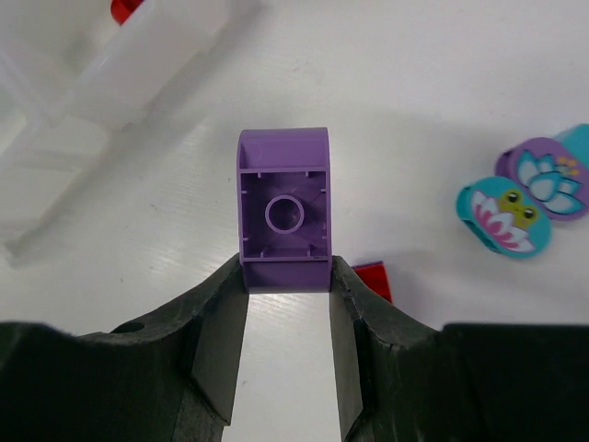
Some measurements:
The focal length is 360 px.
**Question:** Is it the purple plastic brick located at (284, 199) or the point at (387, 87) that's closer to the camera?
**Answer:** the purple plastic brick located at (284, 199)

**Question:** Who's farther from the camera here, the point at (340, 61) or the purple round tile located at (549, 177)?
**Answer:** the point at (340, 61)

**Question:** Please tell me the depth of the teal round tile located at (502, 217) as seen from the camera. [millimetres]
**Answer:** 246mm

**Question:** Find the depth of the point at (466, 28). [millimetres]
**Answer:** 278mm

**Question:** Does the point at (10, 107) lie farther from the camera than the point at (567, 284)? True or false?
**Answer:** true

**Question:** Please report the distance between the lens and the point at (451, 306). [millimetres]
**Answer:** 282mm

